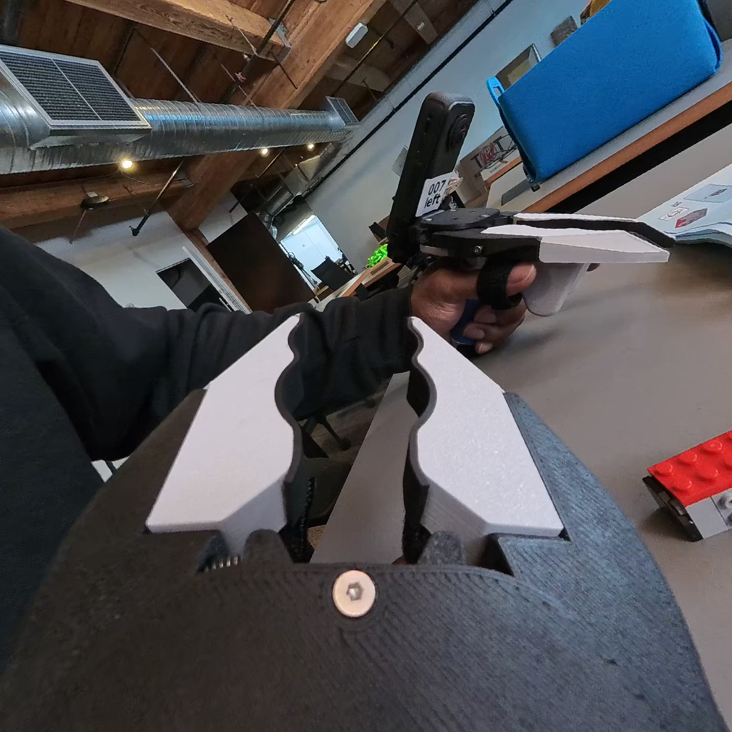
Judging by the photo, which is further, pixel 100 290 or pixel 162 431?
pixel 100 290

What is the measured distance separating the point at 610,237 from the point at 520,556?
21.7 centimetres

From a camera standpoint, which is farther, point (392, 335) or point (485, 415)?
point (392, 335)

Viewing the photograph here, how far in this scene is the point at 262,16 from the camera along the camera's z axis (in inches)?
142.09

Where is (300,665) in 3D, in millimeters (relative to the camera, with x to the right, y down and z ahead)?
(-8, 37, 45)

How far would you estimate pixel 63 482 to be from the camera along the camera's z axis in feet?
0.72

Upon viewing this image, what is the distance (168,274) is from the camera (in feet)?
15.89

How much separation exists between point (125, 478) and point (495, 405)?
0.09 metres

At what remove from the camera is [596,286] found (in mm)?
296

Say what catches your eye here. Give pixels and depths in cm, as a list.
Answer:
- red-topped block (715, 479): 11.9 cm

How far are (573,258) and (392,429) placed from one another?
18.8 cm

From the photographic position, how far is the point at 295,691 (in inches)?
1.71

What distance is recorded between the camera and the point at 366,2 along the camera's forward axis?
3502 mm

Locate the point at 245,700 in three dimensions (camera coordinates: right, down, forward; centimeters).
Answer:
(-1.4, 3.9, 4.3)

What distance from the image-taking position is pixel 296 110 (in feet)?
14.50

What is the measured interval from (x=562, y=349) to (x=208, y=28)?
13.879 ft

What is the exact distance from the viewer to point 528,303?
0.26 metres
